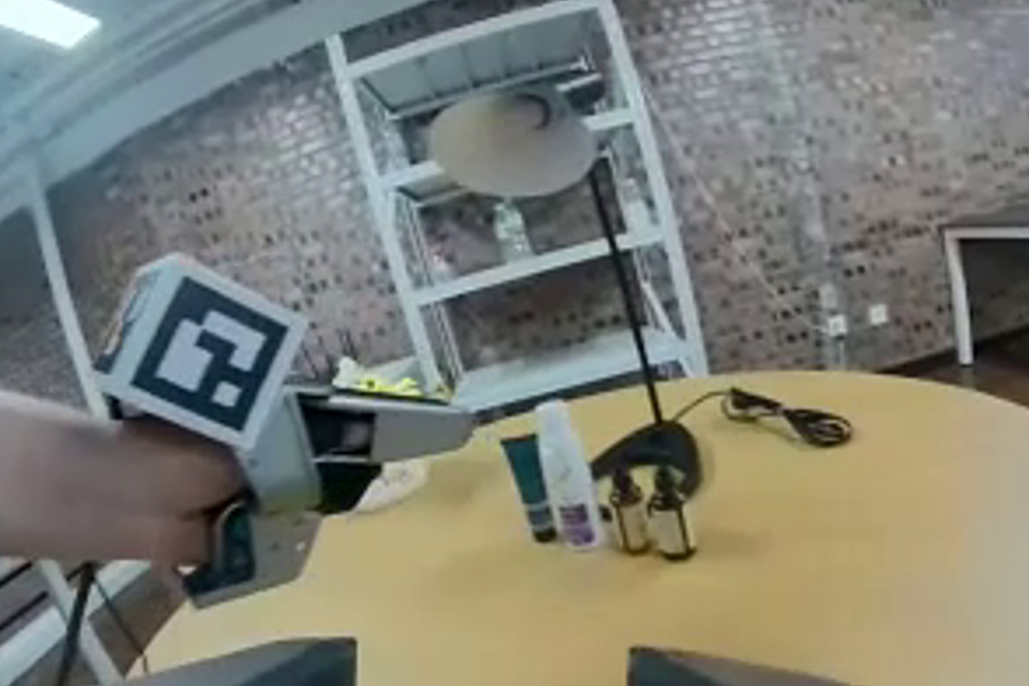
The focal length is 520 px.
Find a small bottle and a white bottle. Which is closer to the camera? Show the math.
Small bottle: pixel (666, 516), depth ≈ 41.3 cm
White bottle: pixel (572, 495), depth ≈ 46.9 cm
Depths: 41.3 < 46.9
Closer: small bottle
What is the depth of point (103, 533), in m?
0.205
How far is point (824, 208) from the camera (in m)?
2.252
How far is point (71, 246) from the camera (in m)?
2.647
